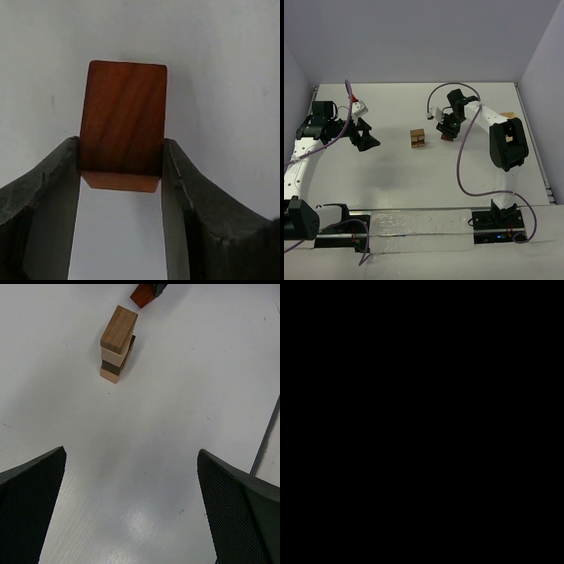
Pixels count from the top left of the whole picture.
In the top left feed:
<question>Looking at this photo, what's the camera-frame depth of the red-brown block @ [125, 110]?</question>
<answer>about 5.5 inches</answer>
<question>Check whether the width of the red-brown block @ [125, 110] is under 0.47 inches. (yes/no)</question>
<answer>no</answer>
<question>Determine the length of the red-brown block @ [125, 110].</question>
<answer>about 1.9 inches</answer>
